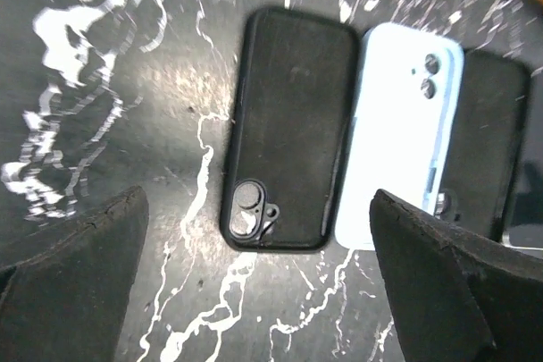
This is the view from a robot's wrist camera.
The span of the black phone case at (297, 71) along its longest direction is 15.3 cm.
